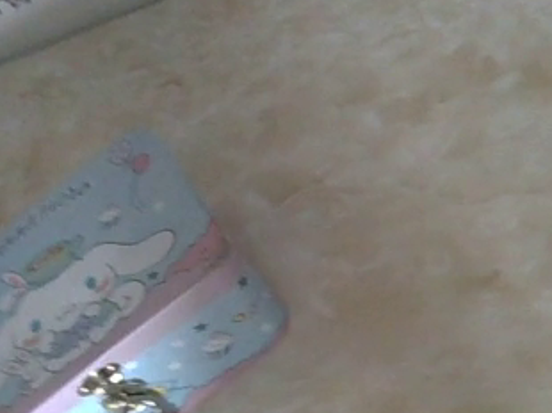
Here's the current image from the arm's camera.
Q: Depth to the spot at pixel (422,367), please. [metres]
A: Its depth is about 0.322 metres.
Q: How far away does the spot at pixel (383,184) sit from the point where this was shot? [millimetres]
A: Its depth is about 401 millimetres.
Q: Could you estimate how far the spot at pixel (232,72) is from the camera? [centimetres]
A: I'd estimate 52.5 centimetres.
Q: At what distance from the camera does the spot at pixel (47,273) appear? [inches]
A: The spot at pixel (47,273) sits about 14.2 inches away.
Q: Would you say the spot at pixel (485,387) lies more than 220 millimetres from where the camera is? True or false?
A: True
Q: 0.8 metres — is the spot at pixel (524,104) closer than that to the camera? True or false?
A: True
